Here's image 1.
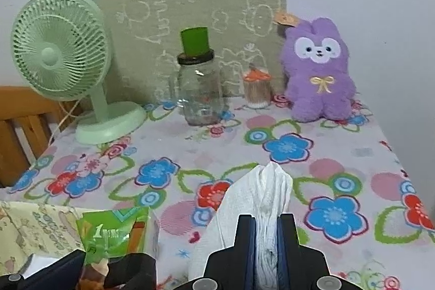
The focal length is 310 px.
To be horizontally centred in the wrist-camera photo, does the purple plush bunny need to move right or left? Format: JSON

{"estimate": "left"}

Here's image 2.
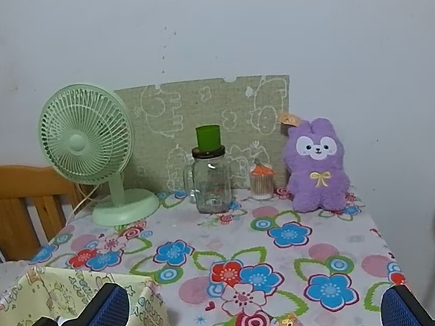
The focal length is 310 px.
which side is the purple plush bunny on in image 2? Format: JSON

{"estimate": "right"}

